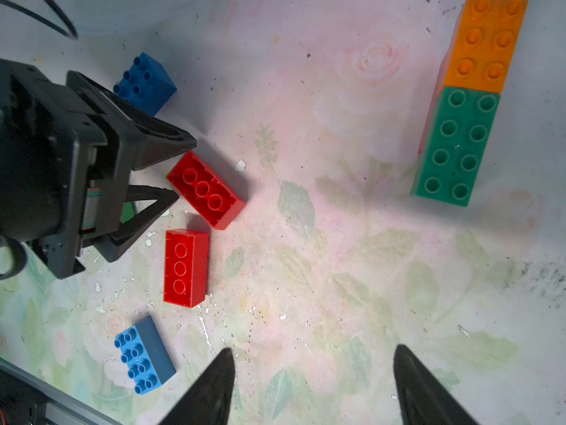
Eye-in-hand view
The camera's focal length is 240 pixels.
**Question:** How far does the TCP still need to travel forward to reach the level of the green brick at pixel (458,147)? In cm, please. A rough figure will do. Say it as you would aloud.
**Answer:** nine centimetres

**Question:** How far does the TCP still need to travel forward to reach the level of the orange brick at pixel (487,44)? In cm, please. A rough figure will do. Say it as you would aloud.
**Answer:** eleven centimetres

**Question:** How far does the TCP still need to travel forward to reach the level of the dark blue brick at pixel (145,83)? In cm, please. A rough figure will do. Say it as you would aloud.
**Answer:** nineteen centimetres

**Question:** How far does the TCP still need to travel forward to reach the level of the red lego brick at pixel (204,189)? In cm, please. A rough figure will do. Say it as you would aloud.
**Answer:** thirteen centimetres

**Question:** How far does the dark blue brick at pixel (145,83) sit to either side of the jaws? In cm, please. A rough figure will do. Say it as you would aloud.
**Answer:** fifteen centimetres to the left

